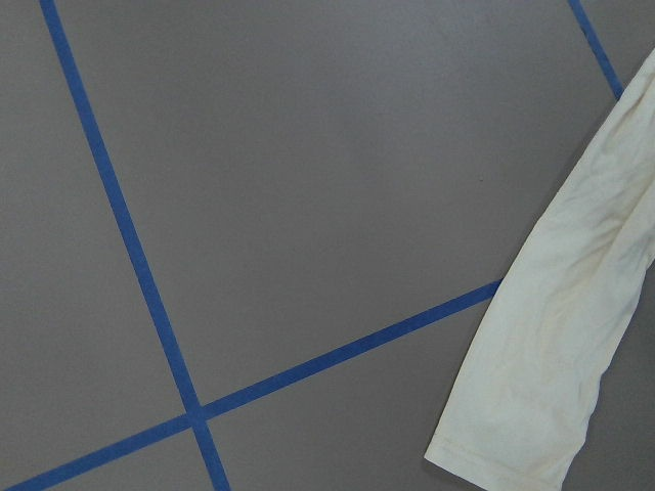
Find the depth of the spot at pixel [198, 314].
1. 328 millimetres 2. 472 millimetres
1

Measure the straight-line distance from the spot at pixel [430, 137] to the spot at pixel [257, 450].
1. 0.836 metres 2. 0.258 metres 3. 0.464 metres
2

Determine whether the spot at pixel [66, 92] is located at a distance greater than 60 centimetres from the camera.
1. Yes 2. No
2

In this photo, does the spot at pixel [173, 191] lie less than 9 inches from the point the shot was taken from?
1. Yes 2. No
2

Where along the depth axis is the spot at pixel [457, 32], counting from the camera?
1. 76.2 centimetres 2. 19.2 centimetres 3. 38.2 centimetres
3

